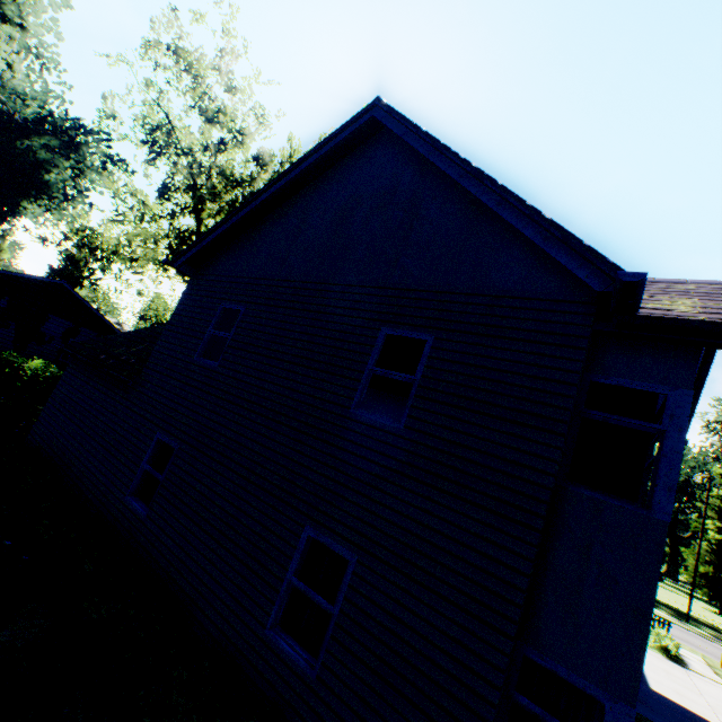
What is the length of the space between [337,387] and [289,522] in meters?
2.36

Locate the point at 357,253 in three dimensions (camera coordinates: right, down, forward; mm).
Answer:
(-82, -2237, 7496)

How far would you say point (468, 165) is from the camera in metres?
6.04

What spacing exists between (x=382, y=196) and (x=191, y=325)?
5965 millimetres

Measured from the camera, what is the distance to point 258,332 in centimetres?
813

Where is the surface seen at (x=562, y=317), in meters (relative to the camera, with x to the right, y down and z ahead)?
(2.76, -0.60, 4.95)

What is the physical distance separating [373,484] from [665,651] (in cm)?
2150

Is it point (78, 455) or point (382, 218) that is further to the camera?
point (78, 455)

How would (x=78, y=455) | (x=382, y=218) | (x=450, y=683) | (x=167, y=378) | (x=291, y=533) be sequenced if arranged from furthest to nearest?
(x=78, y=455) > (x=167, y=378) > (x=382, y=218) > (x=291, y=533) > (x=450, y=683)

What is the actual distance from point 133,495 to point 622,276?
10168 millimetres

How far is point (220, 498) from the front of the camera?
6840 mm

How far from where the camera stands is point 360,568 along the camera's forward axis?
16.6 ft

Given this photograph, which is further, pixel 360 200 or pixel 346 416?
pixel 360 200

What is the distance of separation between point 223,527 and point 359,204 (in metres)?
7.11

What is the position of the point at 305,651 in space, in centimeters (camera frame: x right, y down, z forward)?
(-81, 422, 524)

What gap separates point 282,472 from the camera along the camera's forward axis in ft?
20.8

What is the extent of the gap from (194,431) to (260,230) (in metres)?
5.46

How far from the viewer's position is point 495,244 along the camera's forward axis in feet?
19.4

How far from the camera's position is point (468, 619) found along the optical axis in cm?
420

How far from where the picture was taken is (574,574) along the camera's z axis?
169 inches

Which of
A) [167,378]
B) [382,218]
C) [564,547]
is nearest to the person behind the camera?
[564,547]

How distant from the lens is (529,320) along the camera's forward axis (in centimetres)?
516

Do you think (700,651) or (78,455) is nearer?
(78,455)
